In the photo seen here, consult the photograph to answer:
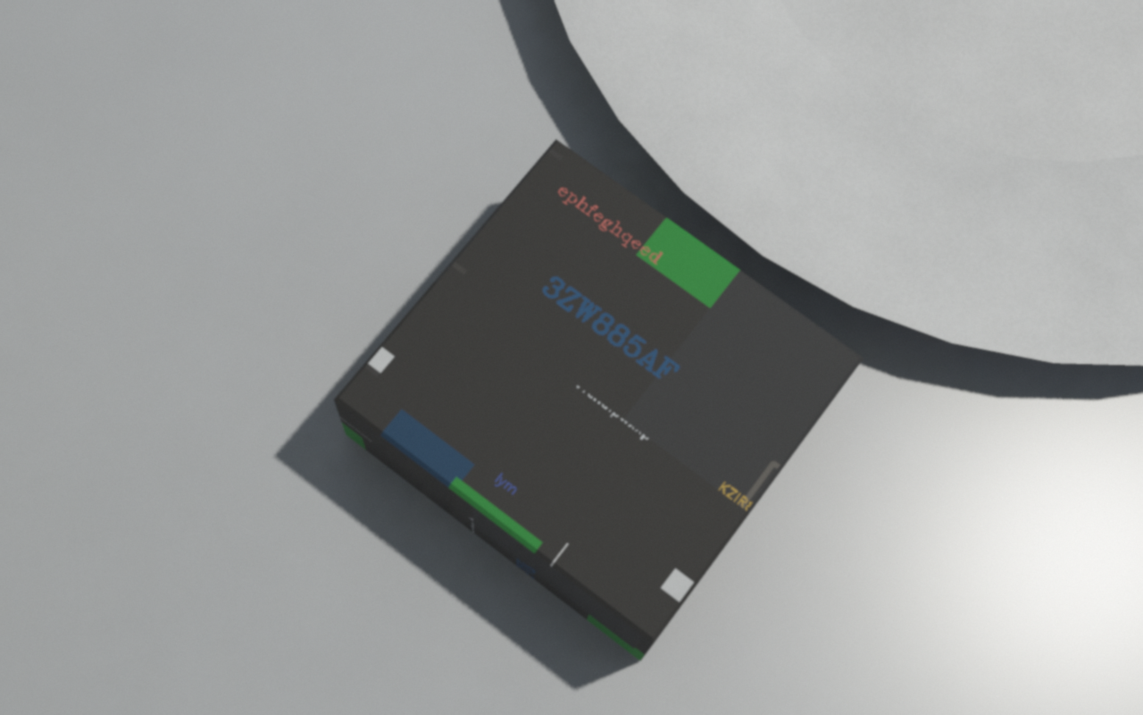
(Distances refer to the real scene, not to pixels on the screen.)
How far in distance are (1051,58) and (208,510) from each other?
0.702 feet

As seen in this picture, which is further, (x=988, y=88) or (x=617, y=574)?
(x=988, y=88)

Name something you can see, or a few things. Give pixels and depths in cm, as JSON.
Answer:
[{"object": "box", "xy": [595, 395], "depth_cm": 30.1}]

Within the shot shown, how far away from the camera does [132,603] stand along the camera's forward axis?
1.023 ft

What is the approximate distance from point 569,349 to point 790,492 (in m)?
0.06

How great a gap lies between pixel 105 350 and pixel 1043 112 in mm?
214

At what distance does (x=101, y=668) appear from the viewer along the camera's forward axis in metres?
0.31

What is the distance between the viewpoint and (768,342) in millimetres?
306

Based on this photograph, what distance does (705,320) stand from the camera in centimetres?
30.7

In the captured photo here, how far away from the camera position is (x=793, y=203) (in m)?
0.33

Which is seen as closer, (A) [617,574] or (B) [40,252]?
(A) [617,574]

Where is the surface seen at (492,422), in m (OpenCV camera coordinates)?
(-0.015, 0.012, 0.298)

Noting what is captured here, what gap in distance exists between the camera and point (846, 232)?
1.079 feet

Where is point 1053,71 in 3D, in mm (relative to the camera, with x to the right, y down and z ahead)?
(111, -65, 355)

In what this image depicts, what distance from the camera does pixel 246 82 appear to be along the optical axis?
0.35m

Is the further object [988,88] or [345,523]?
[988,88]

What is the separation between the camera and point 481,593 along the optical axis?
12.43 inches

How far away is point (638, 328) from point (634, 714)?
0.254ft
